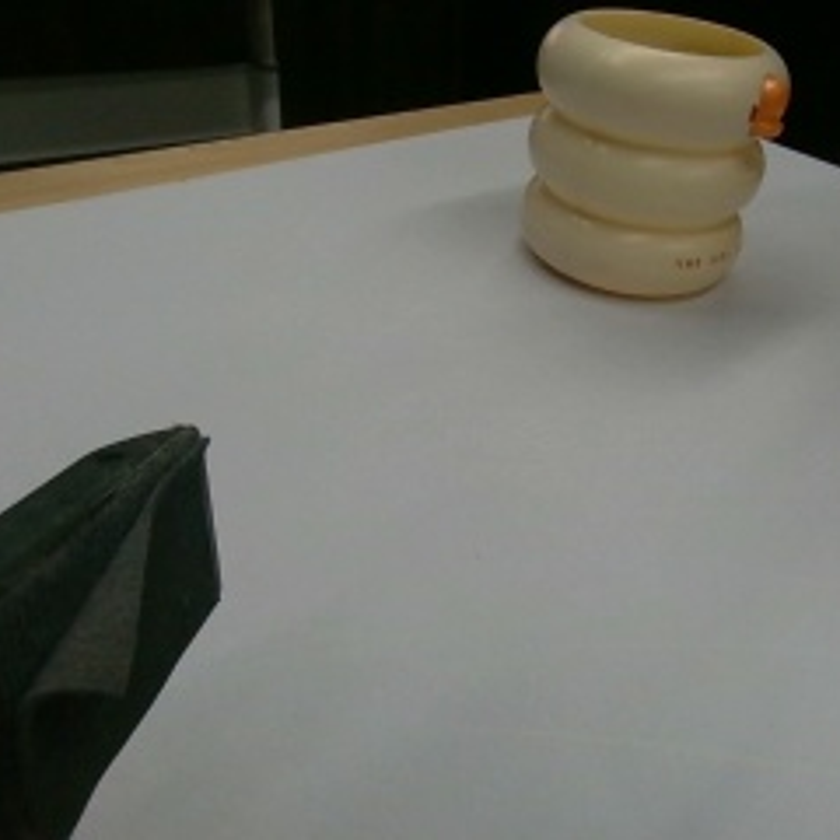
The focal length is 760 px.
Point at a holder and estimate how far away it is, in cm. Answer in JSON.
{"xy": [649, 148], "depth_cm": 29.3}
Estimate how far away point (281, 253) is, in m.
0.334
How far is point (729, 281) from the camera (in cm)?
36.1
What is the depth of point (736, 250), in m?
0.336
